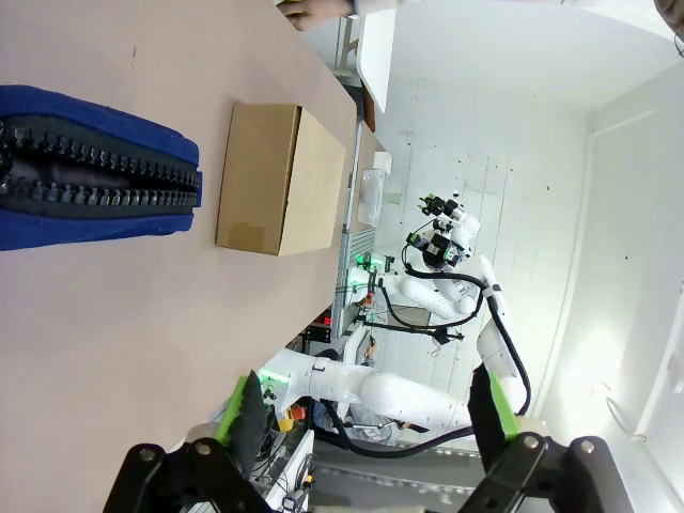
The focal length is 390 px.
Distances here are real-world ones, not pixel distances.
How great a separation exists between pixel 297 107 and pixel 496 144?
3187mm

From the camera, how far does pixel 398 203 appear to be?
3.483 m

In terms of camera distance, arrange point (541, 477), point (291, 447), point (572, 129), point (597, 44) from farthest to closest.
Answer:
point (572, 129) > point (597, 44) > point (291, 447) > point (541, 477)

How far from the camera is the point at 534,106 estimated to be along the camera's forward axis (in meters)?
2.962

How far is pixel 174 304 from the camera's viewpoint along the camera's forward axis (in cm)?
40.0

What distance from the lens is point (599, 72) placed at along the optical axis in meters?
1.997

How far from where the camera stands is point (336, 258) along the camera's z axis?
1.104m

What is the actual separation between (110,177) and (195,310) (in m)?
0.293

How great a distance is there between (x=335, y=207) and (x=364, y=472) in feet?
11.210

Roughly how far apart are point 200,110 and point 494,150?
3270 mm

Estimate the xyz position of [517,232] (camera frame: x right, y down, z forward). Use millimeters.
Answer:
(1594, -272, 3266)

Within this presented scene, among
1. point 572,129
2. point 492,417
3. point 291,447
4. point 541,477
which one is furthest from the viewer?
point 572,129

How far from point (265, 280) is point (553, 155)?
3.280 metres

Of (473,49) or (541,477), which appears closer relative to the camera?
(541,477)

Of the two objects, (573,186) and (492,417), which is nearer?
(492,417)

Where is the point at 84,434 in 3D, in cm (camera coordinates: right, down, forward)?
(-23.1, 15.4, 26.8)

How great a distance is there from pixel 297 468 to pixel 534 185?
10.023ft

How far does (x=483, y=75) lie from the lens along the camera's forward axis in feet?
8.929

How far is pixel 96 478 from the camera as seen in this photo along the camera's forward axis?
10.90 inches

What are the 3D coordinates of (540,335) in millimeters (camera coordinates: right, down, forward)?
(1919, 704, 3374)

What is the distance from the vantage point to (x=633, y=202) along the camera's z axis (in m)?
2.164

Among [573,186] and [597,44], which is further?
[573,186]

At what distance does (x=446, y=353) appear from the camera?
3.638 m
